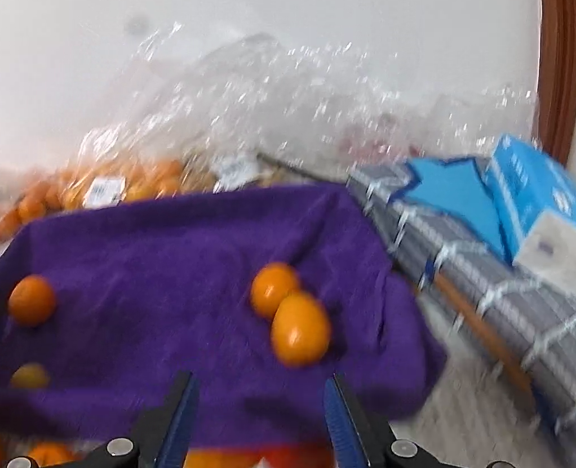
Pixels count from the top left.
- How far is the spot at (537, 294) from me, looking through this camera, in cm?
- Depth: 20.0 cm.
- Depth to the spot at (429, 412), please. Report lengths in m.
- Its depth is about 0.164 m.
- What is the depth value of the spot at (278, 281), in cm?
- I'd estimate 21.4 cm.
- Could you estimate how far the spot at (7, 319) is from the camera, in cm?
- 22.1 cm or so.
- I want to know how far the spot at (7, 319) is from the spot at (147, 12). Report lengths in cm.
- Approximately 38.6 cm.
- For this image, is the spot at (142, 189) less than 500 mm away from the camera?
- yep
